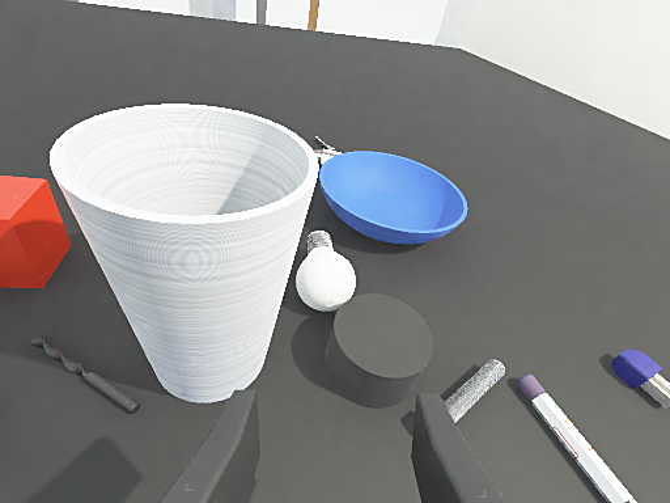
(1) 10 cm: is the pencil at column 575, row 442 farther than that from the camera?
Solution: yes
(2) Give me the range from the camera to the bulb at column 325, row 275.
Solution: 19.3 cm
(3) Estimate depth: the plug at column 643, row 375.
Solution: 20.6 cm
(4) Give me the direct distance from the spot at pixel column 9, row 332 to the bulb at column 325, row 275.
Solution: 15.3 cm
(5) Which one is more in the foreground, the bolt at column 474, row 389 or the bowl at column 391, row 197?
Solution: the bolt
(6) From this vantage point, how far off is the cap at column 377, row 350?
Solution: 16.6 cm
